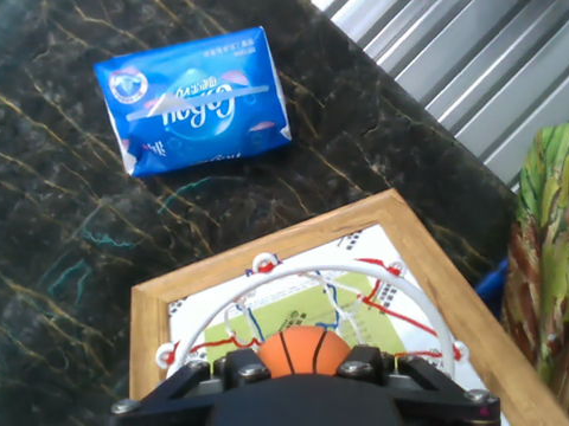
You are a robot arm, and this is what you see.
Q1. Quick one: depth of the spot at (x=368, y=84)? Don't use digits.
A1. four hundred ninety millimetres

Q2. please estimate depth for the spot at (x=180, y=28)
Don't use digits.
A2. four hundred seventy-four millimetres

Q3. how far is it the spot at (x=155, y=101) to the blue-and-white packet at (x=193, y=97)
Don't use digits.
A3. thirty millimetres

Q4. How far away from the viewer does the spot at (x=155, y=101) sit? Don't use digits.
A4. four hundred thirty millimetres

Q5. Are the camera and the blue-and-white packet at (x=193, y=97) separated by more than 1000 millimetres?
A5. nope

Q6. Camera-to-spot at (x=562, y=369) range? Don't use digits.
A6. four hundred sixty-nine millimetres

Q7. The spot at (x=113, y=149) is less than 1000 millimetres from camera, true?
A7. yep

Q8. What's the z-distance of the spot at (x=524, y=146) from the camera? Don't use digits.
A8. five hundred eleven millimetres

